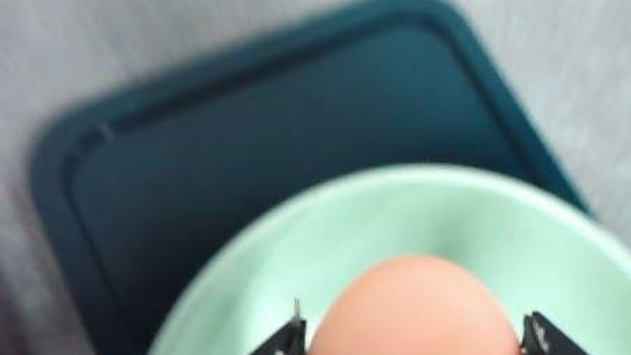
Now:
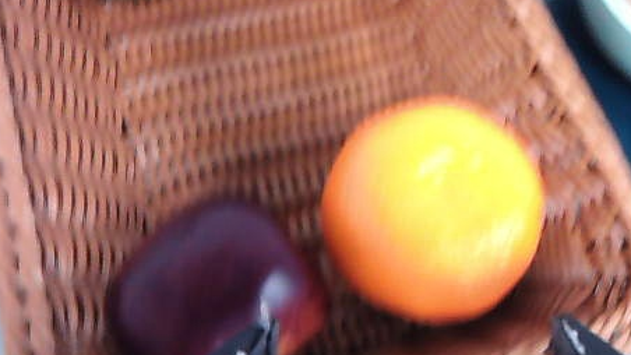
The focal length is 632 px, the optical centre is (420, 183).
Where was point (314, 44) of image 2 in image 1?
out of view
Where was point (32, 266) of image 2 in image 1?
out of view
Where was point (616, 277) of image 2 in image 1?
out of view
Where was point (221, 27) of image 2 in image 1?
out of view
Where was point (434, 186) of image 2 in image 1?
out of view
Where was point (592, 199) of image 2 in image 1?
out of view
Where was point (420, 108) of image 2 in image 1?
out of view
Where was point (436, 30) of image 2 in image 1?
out of view
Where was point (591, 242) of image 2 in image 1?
out of view
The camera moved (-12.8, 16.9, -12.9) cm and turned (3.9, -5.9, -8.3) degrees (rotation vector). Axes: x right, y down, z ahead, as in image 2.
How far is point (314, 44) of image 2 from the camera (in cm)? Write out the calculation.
In image 1: out of view, so can't triangulate
Depth by eye ≈ 28.4 cm
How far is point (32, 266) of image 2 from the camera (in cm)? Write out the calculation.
In image 1: out of view, so can't triangulate
Depth by eye ≈ 18.5 cm
